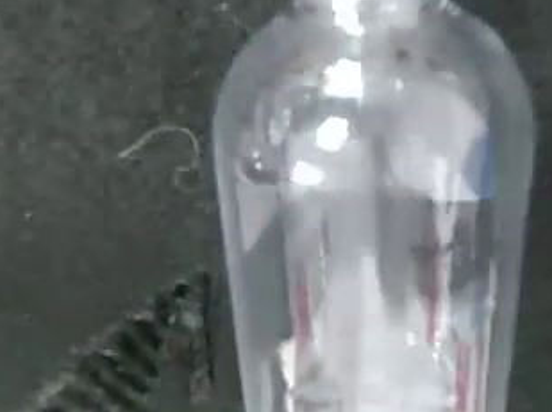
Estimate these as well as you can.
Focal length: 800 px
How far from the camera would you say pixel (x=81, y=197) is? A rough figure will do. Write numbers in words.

Six inches

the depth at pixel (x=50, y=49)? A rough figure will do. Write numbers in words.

Five inches

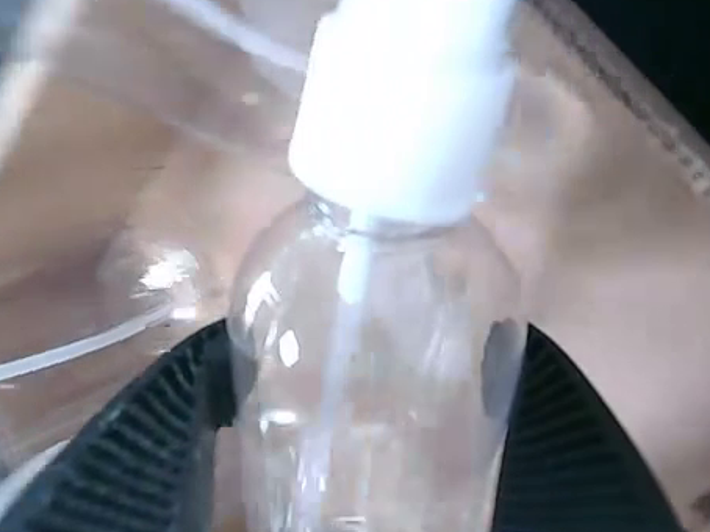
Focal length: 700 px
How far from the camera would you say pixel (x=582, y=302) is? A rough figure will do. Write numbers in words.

Six inches

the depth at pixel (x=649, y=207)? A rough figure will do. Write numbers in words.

Five inches

